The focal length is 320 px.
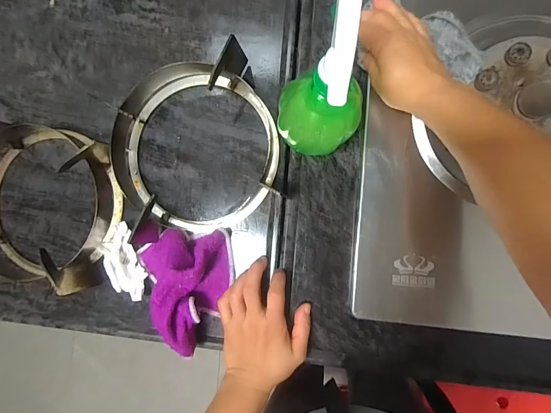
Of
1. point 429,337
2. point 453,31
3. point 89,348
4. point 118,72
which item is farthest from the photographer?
point 89,348

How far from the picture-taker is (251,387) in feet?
1.171

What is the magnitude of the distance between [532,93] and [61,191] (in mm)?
565

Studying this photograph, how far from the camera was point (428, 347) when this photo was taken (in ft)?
1.265

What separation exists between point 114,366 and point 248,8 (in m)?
1.440

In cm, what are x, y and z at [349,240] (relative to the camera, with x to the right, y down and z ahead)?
(8.9, 4.1, 39.3)

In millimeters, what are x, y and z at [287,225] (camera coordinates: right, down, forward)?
(14, 24, 401)

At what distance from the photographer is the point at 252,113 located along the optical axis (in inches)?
16.01

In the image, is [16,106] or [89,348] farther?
[89,348]

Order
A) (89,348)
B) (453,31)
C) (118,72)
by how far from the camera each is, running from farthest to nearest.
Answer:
(89,348) → (118,72) → (453,31)

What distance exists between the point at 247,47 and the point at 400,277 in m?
0.339

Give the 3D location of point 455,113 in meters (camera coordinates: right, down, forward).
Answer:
(0.155, -0.080, 0.283)

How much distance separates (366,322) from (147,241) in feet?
0.973

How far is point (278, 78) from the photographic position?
40.8 centimetres

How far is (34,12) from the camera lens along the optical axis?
17.27 inches

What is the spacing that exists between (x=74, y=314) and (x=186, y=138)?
28.4cm

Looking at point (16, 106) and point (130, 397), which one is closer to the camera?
point (16, 106)

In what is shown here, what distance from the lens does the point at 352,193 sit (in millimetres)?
395

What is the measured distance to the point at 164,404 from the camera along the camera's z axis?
130.5cm

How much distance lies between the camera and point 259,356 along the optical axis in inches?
14.31

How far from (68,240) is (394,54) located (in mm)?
463

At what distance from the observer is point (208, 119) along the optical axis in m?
0.415

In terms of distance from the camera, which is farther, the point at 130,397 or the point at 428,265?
the point at 130,397
